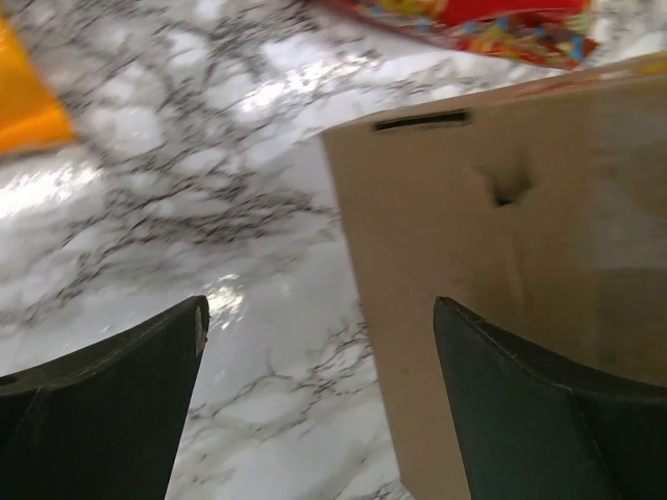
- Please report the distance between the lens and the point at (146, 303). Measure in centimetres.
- 20.3 centimetres
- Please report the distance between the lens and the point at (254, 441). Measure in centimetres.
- 24.5 centimetres
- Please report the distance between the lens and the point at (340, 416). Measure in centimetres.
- 26.9 centimetres
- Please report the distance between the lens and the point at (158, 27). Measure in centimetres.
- 18.2 centimetres
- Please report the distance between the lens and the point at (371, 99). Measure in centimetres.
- 23.3 centimetres
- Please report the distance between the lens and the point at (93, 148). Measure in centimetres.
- 18.1 centimetres
